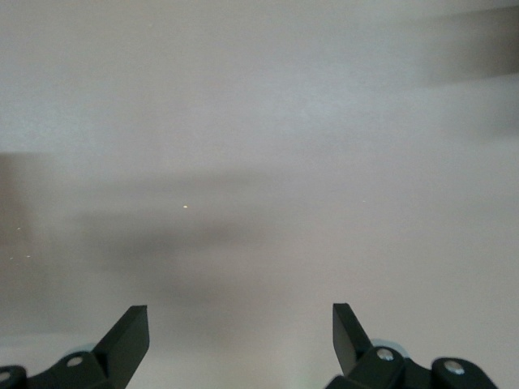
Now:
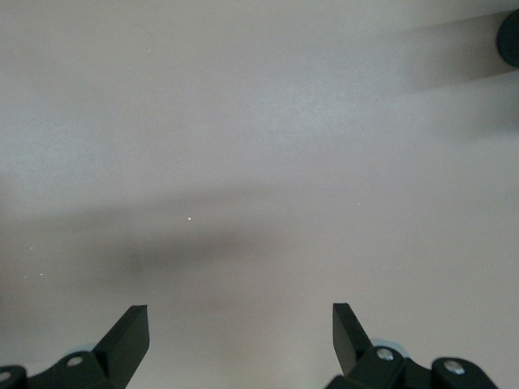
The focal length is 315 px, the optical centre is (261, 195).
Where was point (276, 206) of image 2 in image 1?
[277, 198]
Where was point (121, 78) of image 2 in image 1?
[119, 53]
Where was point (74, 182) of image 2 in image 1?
[66, 163]
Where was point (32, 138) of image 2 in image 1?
[22, 113]
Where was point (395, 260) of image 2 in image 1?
[397, 260]
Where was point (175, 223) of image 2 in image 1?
[171, 210]
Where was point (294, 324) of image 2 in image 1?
[290, 320]
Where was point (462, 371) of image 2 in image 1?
on the gripper
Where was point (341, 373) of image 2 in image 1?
on the gripper
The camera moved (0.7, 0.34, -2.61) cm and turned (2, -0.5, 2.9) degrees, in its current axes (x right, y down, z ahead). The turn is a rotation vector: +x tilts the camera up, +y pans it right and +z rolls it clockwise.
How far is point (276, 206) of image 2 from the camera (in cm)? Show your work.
In image 1: (277, 198)
Lens distortion: small
Without the rotation = (277, 198) rotated by (-2, 0.5, -2.9) degrees = (280, 208)
Shift in x = 280 − 276 = 4 px, too small to triangulate
Estimated depth ≈ 57.7 cm
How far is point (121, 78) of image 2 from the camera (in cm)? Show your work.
In image 1: (119, 53)
Lens distortion: small
Without the rotation = (119, 53) rotated by (-2, 0.5, -2.9) degrees = (118, 74)
Shift in y = 74 − 78 = -4 px, too small to triangulate
Estimated depth ≈ 54.9 cm
